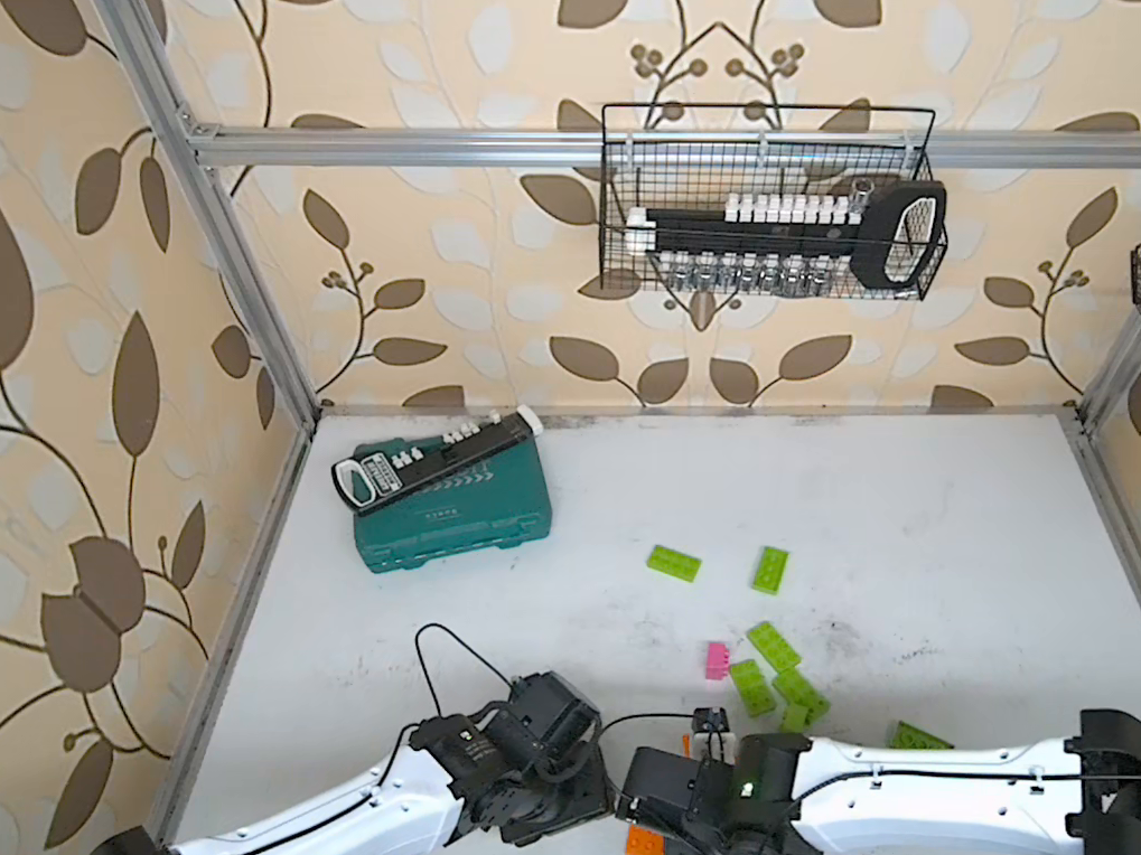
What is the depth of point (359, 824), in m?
0.53
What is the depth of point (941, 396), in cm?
124.7
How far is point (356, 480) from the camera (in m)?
1.07
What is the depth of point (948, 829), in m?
0.49
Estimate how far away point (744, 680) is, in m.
0.95
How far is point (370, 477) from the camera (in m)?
1.06
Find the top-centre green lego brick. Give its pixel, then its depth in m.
(767, 639), 0.993 m
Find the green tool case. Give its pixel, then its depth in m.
(475, 485), 1.079 m
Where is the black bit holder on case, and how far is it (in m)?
(359, 478), 1.071 m
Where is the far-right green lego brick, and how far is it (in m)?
(769, 574), 1.047 m
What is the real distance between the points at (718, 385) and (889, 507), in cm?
30.8
